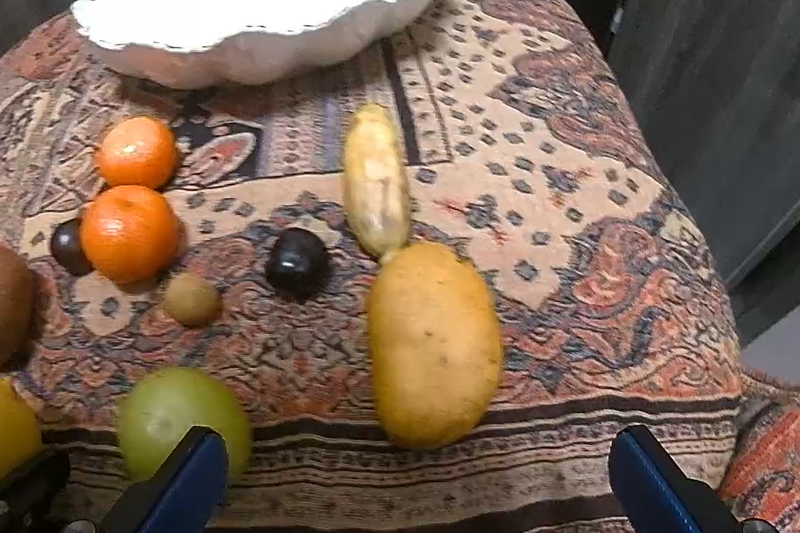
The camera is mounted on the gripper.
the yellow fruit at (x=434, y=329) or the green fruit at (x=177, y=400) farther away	the yellow fruit
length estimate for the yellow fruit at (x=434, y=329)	7.4 centimetres
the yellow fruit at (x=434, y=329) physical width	4.6 centimetres
